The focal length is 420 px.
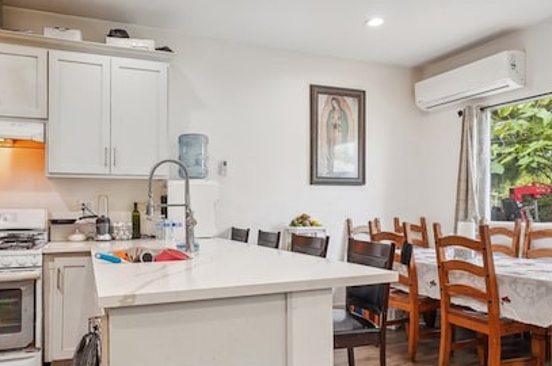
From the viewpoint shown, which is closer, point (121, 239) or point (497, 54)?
point (121, 239)

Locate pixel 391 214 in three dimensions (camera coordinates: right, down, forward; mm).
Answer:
(1261, 369, 4832)

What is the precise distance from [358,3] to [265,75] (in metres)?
1.11

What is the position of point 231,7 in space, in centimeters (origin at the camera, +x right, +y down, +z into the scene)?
(-36, -136, 340)

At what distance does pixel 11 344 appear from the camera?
249 centimetres

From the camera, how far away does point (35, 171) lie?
321 centimetres

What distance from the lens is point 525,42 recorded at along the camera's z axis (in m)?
4.04

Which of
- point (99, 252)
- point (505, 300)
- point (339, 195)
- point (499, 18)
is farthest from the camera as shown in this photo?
point (339, 195)

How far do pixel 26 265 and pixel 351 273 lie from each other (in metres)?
2.15

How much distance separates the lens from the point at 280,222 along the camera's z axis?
4189 mm

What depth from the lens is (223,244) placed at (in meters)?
2.77

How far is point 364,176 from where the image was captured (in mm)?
4666

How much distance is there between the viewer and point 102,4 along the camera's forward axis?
10.7ft

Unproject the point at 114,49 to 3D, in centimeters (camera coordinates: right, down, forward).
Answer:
(-125, -102, 324)

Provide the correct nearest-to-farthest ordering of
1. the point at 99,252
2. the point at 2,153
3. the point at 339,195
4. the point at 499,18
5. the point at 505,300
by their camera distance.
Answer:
the point at 99,252, the point at 505,300, the point at 2,153, the point at 499,18, the point at 339,195

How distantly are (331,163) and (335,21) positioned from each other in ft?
4.51

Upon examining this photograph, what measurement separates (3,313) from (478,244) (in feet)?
9.80

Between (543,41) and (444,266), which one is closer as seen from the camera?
(444,266)

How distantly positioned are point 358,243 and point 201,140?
198 centimetres

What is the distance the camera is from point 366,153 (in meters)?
4.73

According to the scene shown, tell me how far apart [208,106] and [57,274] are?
6.47ft

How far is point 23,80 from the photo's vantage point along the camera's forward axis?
295 centimetres

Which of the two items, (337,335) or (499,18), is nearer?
(337,335)
